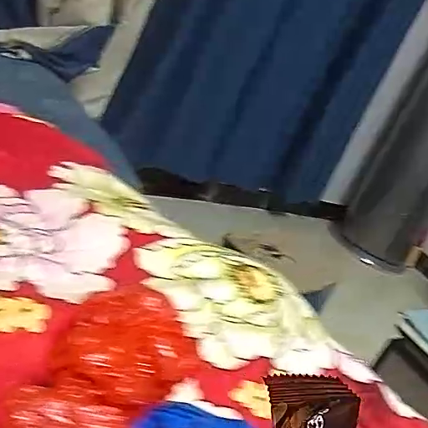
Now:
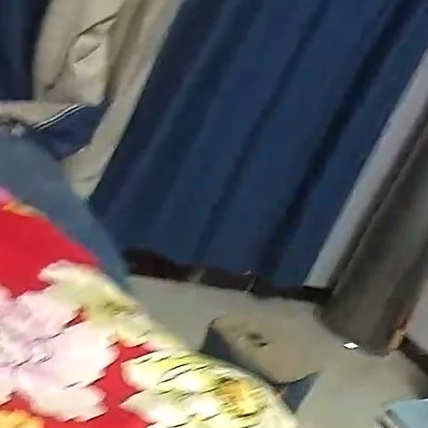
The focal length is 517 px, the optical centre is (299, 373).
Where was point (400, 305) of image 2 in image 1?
[417, 222]
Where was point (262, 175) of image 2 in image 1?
[275, 91]
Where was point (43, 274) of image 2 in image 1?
[51, 172]
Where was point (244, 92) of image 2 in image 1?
[255, 9]
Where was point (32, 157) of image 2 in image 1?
[38, 78]
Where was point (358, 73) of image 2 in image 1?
out of view
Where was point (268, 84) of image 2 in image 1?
[280, 2]
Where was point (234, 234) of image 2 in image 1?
[248, 151]
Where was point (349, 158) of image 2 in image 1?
[363, 75]
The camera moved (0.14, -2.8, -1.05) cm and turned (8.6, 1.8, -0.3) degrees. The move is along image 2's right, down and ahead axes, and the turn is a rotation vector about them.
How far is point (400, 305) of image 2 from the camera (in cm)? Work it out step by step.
In image 1: (417, 222)
Lens distortion: too large to triangulate
Depth ~ 250.0 cm
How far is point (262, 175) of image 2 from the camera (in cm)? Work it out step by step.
In image 1: (275, 91)
Lens distortion: too large to triangulate
Depth ~ 198.9 cm
